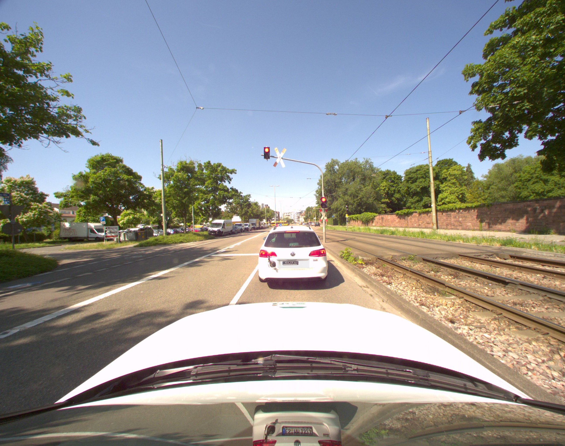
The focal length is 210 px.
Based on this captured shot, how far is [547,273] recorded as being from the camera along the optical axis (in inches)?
206

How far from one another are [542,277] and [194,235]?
27.0 m

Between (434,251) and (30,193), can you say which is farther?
(30,193)

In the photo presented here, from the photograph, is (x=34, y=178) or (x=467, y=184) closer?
(x=34, y=178)

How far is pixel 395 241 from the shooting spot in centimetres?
1310

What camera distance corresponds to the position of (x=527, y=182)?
50.2m

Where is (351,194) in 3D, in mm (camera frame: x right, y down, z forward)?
(16346, -6778, 53470)

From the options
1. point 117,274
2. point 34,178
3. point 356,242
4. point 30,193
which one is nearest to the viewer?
point 117,274

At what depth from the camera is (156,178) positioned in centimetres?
2437

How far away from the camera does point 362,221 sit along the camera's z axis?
135ft

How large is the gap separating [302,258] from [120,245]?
74.3 ft

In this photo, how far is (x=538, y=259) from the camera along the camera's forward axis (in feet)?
21.8

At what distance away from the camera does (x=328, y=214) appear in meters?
60.6

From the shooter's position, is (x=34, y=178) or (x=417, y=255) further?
(x=34, y=178)

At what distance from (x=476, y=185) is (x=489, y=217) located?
64202 millimetres

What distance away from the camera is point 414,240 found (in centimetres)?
1286

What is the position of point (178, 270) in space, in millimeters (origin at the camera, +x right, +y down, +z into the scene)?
(-3612, 1622, 7087)

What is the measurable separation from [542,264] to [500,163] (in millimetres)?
78731

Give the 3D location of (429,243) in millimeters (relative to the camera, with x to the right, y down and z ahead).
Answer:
(7649, 1137, 11302)

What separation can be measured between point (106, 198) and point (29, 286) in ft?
69.5

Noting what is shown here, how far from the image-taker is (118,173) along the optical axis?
21902 millimetres

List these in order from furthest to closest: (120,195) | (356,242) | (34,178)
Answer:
(34,178) → (120,195) → (356,242)

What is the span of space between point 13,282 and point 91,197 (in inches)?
674
